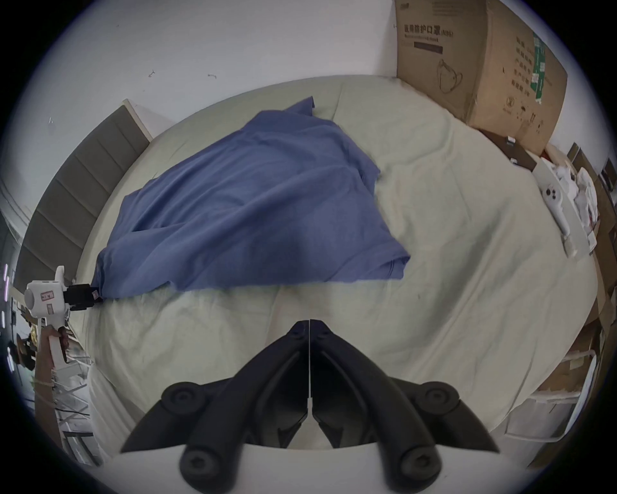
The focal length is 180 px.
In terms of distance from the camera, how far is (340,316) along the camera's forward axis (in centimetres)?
15.7

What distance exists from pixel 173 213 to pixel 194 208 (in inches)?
2.13

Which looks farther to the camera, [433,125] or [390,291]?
[433,125]

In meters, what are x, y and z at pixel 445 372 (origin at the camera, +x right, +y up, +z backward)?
(0.128, -0.116, -0.111)

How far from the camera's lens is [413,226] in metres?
0.186

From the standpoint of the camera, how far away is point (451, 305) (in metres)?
0.139

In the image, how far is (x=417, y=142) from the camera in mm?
261

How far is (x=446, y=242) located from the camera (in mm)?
170

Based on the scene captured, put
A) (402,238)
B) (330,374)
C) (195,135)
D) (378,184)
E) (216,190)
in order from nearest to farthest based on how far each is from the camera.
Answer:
1. (330,374)
2. (402,238)
3. (378,184)
4. (216,190)
5. (195,135)

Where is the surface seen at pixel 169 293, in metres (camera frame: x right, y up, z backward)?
(-0.188, -0.063, -0.196)

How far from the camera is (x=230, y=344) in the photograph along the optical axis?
0.517 feet

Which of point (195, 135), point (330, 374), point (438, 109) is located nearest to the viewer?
point (330, 374)

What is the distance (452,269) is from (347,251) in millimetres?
120

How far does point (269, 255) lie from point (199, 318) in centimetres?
11.4

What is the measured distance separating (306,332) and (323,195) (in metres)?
0.137

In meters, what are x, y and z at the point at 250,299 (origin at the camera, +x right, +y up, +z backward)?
(-0.060, -0.054, -0.177)

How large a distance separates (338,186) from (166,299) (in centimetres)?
26.5

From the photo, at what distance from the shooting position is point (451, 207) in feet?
0.622

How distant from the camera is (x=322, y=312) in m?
0.161

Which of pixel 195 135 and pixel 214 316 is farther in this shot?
pixel 195 135

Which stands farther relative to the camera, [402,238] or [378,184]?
[378,184]

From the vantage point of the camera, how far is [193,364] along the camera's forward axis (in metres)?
0.150

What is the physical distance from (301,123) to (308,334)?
354 millimetres
